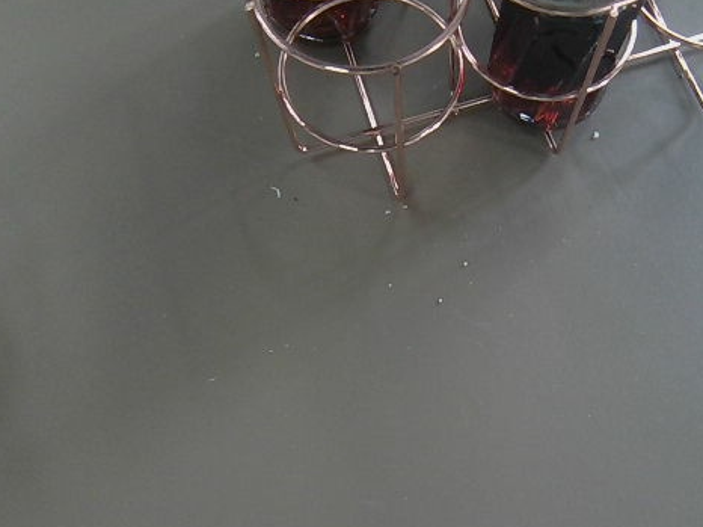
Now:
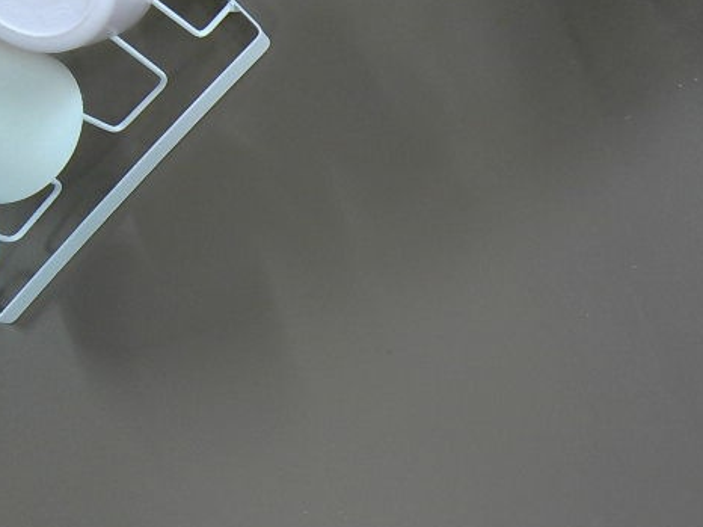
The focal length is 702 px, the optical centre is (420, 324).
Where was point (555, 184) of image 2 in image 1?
[124, 447]
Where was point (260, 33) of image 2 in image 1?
out of view
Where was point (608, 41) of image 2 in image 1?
[203, 297]
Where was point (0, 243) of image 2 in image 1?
out of view
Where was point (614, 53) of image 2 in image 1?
[208, 310]
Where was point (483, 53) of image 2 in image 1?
[72, 297]
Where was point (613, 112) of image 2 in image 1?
[197, 372]
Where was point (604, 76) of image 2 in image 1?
[193, 333]
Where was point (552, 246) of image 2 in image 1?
[109, 518]
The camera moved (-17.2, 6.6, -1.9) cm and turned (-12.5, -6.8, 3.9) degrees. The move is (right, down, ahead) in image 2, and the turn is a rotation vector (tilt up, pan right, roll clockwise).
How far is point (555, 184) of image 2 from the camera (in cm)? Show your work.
Match in image 1: (124, 447)
Lens distortion: small
Without the rotation = (124, 447) rotated by (12.5, 6.8, -3.9) degrees = (225, 307)
Parallax in x = 225 - 555 = -330 px
Pixels from centre = 225 - 420 = -195 px
Depth = (focal length * move right - pixels from centre * move ahead) / parallax = (702 * (-17.2) - (-195) * (-1.9)) / (-330) = (-12074.4 - 370.5) / (-330) = -12444.9 / (-330) = 37.7 cm
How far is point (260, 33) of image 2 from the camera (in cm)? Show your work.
Match in image 1: out of view, so can't triangulate
Estimated depth: about 39.6 cm
